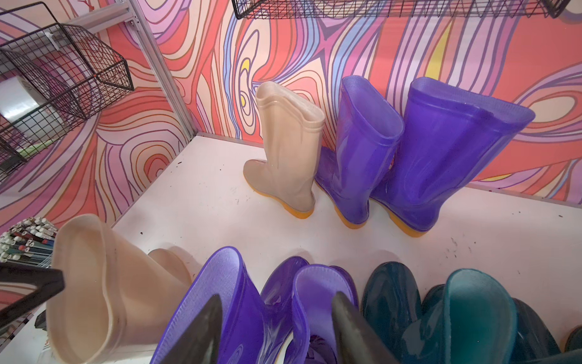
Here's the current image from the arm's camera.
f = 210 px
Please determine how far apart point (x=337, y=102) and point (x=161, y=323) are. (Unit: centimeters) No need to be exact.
roughly 55 cm
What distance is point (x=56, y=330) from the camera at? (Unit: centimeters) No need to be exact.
Close to 18 cm.
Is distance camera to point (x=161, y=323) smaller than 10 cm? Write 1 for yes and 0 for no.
0
